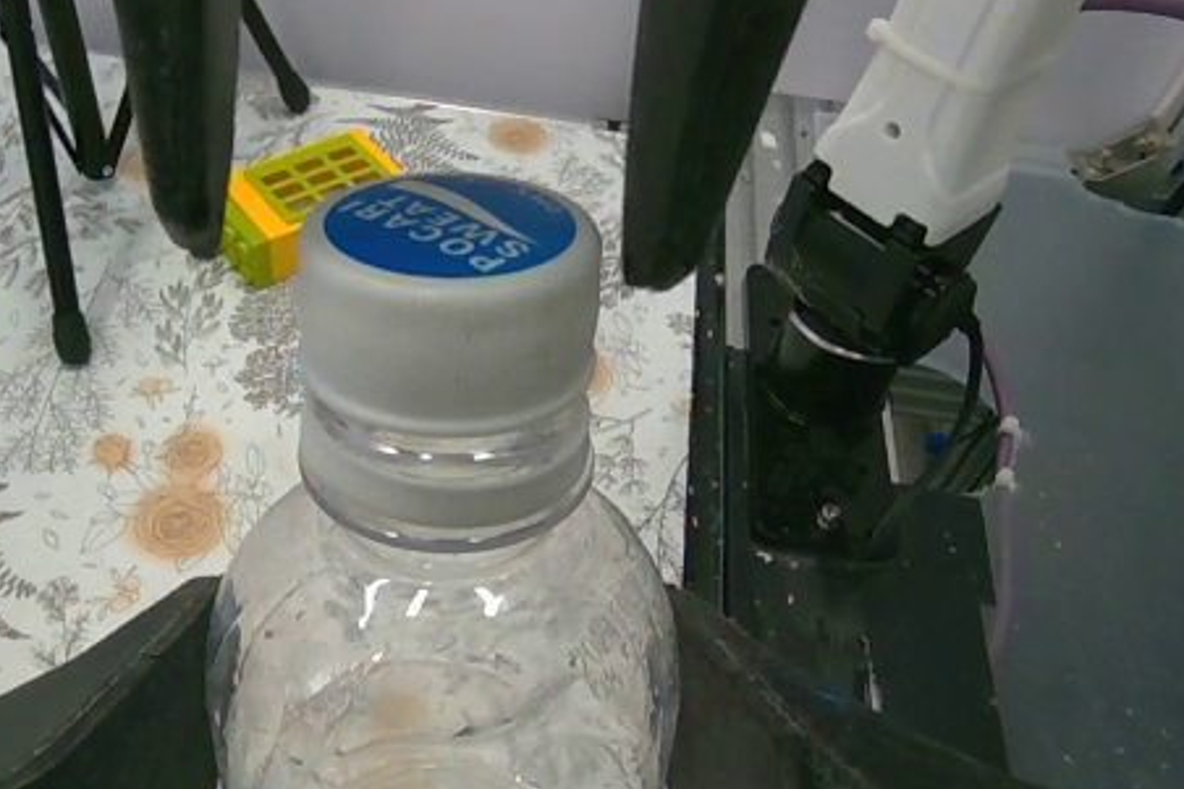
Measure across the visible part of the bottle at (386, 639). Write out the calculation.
Real size ~ 5.6 cm
Edge pixels: (210, 639), (671, 639)
Apparent size = 671 - 210 = 461 px
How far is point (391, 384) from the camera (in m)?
0.094
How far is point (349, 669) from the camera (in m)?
0.110
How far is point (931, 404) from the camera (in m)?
0.556
